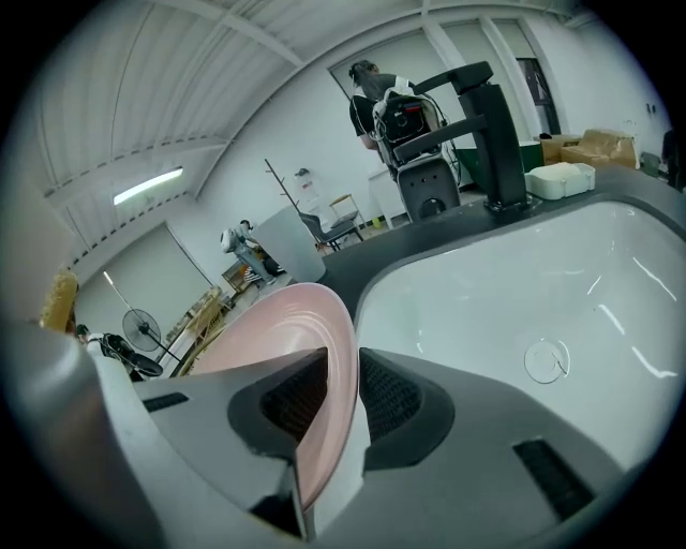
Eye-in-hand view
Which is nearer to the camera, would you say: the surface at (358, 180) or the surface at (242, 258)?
The surface at (358, 180).
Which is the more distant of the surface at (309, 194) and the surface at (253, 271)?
The surface at (253, 271).
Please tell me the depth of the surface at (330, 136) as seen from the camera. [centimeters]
201 cm.
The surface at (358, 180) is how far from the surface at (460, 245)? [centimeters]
255 cm.
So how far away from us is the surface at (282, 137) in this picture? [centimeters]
211 cm.
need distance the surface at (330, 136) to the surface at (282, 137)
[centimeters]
82 cm.
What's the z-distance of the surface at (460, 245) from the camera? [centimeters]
16 cm.
